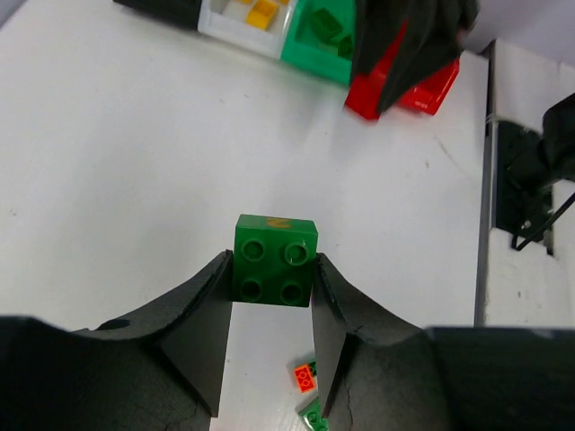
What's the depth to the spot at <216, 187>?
17.1 inches
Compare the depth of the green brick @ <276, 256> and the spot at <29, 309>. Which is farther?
The spot at <29, 309>
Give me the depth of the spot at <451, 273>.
18.1 inches
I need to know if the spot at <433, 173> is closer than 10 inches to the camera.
No
